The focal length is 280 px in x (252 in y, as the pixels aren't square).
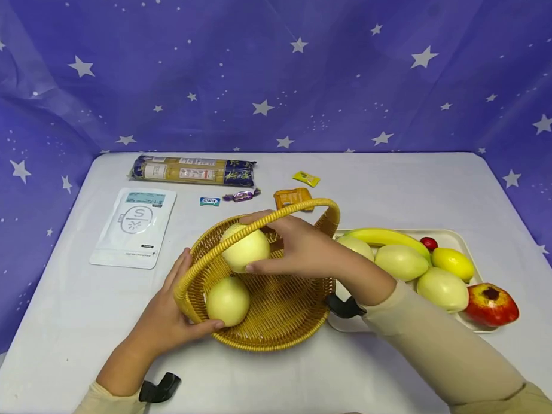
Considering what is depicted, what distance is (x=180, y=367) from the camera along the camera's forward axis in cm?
44.4

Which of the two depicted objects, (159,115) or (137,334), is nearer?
(137,334)

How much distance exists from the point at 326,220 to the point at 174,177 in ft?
1.290

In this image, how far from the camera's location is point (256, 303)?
19.67 inches

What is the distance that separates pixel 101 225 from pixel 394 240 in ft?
1.966

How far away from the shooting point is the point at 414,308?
0.332 metres

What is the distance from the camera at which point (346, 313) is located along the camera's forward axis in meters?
0.405

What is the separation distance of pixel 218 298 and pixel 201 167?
35.1 cm

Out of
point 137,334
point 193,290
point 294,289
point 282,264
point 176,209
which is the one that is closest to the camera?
point 282,264

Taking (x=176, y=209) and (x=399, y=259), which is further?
(x=176, y=209)

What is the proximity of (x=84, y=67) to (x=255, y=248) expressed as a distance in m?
0.478

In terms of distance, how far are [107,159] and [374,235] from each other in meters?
0.652

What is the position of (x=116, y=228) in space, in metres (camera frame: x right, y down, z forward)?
(-0.337, 0.050, 0.567)

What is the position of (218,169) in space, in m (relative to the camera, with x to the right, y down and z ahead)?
(-0.135, -0.099, 0.655)

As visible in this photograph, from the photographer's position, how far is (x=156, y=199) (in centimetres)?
61.3

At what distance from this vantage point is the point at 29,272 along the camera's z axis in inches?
19.18

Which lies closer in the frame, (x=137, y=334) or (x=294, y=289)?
(x=137, y=334)

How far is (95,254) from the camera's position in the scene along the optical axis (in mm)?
535

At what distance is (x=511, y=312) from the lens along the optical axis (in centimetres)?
47.5

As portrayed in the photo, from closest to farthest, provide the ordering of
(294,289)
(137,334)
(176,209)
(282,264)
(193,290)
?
(282,264) → (137,334) → (193,290) → (294,289) → (176,209)

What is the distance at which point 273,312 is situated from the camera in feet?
1.615

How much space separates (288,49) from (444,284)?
52.4 centimetres

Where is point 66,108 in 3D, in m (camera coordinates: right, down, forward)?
(-0.426, -0.224, 0.543)
